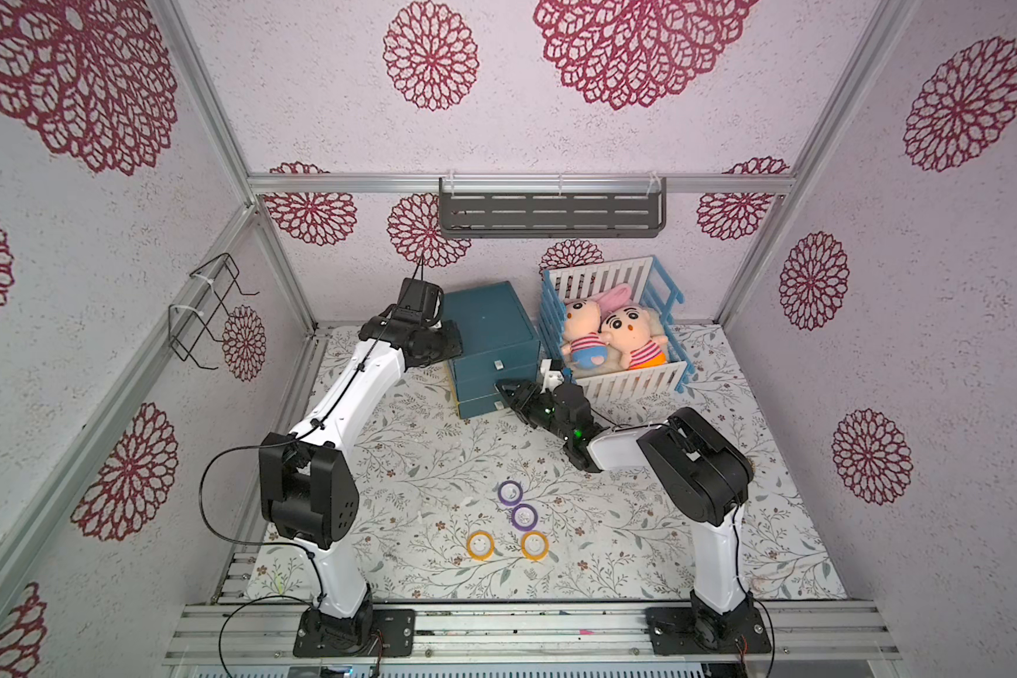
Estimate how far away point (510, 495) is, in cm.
91.7
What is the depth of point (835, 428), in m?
0.873
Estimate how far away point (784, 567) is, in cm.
83.0
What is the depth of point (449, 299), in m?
0.985
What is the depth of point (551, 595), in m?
0.798
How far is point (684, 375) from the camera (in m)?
1.048
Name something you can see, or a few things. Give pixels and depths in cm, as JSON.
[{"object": "plush doll blue striped shirt", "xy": [590, 352], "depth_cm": 103.1}, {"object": "aluminium base rail", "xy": [592, 632], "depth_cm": 77.0}, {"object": "plush doll orange striped shirt", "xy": [628, 329], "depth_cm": 102.2}]
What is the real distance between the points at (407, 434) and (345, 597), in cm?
44.0
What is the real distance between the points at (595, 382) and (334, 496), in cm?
67.0
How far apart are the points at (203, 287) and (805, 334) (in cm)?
122.9
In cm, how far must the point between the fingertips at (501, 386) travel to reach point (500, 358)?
7.2
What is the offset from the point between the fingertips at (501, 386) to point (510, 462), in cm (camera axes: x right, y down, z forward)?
2.0, 16.9, 1.4
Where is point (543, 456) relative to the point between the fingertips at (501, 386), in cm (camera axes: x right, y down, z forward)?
9.5, 15.7, 1.9
